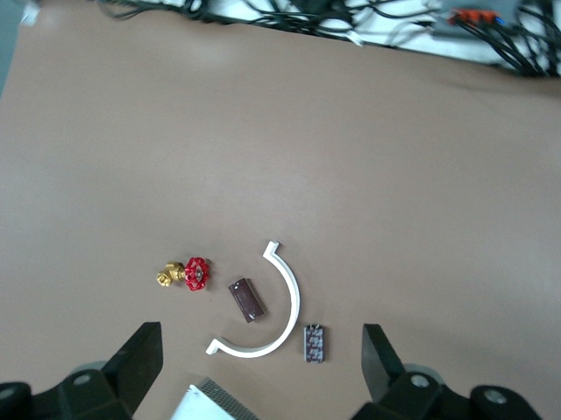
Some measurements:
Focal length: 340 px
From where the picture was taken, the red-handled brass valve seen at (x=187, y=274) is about 50.2 cm away.
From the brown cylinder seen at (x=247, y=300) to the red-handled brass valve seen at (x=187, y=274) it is 9.8 cm.
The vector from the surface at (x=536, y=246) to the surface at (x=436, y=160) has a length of 16.7 cm.
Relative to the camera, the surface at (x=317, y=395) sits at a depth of 49.0 cm.
